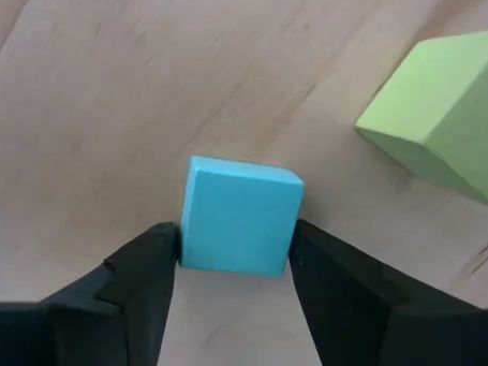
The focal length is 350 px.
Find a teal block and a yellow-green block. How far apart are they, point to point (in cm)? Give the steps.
Teal block: at (242, 195), depth ≈ 9.0 cm
Yellow-green block: at (455, 115), depth ≈ 7.3 cm
Offset across the image ≈ 4.7 cm
Depth offset = 9.0 − 7.3 = 1.7 cm
Straight-line distance = √(offset across the image² + depth offset²) = √(4.7² + 1.7²) = 5.0 cm
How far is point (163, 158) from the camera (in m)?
0.102
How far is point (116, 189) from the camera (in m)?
0.102
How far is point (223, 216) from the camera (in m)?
0.091
